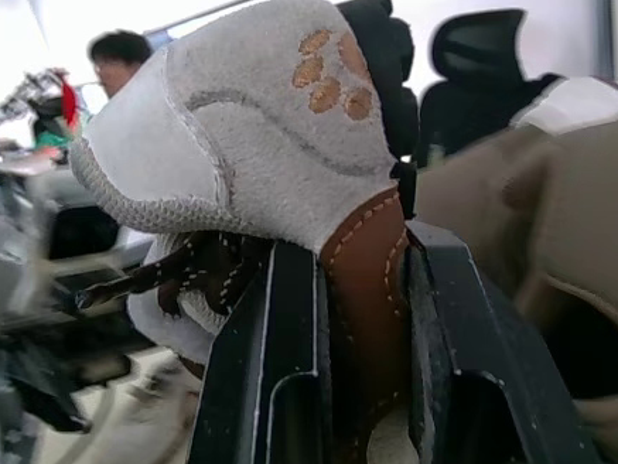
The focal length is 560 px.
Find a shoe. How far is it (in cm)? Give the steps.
Position in the image: (153, 426)
Opposite edges: (128, 406), (173, 455)
Apparent span = √((173 − 128)² + (455 − 406)²) = 67 px
True span ≈ 6.3 cm
Distance = focal length × true span / apparent span = 560 × 6.3 / 67 = 52.7 cm
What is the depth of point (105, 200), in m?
0.094
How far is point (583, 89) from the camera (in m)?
0.211
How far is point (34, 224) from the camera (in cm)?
26.8
